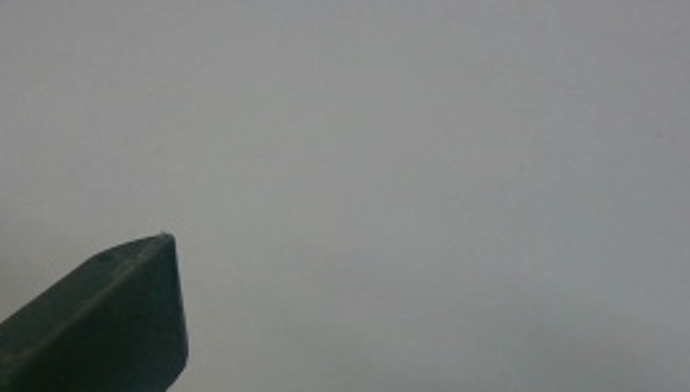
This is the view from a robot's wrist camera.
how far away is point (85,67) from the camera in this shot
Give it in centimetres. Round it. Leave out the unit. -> 31
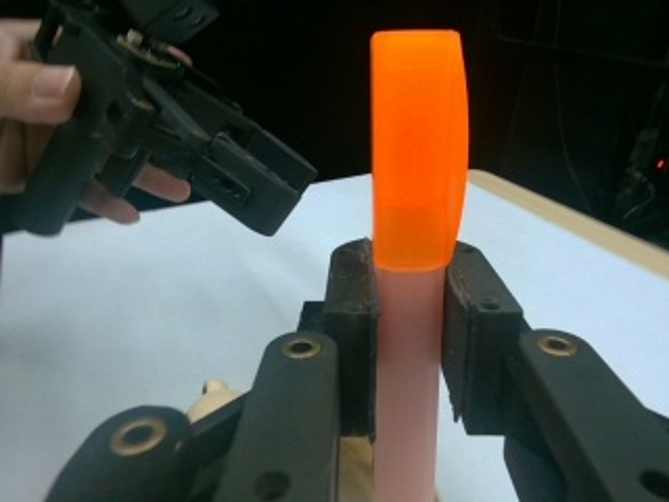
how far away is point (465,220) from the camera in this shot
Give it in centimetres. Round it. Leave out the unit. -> 48
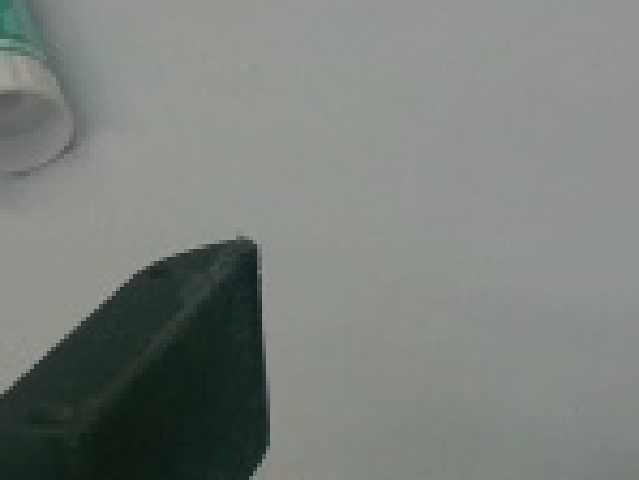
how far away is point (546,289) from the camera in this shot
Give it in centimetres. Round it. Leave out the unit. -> 18
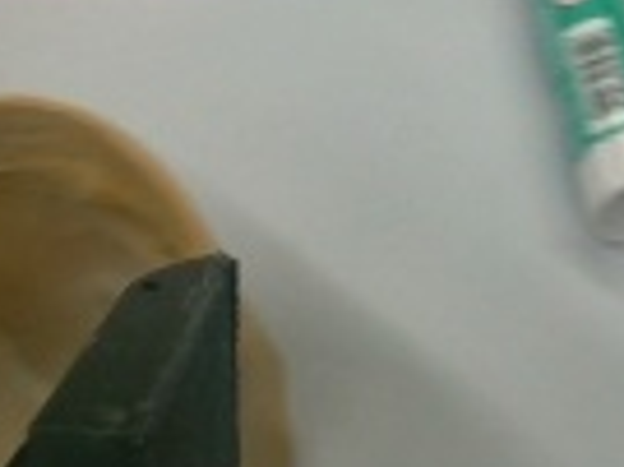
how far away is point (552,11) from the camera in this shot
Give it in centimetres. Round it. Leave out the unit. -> 24
